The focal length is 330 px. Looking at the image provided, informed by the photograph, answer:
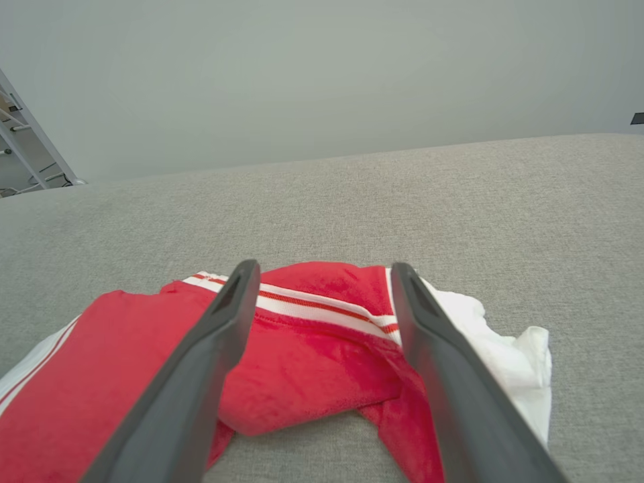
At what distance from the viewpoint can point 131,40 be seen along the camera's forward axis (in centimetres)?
53.4

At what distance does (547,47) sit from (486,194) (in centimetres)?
35.1

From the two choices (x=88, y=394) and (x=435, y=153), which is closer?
(x=88, y=394)

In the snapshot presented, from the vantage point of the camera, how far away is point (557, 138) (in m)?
0.386

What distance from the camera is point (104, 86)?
0.596m

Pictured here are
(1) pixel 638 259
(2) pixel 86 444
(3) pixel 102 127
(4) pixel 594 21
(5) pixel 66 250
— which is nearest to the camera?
(2) pixel 86 444

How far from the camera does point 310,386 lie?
16.5 centimetres

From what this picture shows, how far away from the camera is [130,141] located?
0.675 m

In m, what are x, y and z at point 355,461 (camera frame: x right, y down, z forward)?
(0.017, 0.109, 0.162)

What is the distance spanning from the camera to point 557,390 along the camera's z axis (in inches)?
6.81

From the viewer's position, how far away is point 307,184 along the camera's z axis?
0.359 m

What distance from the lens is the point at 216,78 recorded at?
565mm

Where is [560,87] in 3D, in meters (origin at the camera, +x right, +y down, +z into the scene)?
(0.376, -0.243, 0.514)

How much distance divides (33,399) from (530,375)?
245 millimetres

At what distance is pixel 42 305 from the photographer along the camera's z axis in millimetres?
272

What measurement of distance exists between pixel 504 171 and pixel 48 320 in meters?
0.435

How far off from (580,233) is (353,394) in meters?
0.217

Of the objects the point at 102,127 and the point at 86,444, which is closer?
the point at 86,444

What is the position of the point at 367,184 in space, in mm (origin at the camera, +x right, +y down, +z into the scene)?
(47, -60, 345)

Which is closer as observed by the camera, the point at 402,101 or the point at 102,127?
the point at 402,101

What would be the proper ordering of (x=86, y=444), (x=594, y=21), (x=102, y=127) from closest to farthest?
(x=86, y=444), (x=594, y=21), (x=102, y=127)

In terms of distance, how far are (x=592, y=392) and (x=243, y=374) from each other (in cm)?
18.1

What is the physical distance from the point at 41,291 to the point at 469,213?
1.273 feet
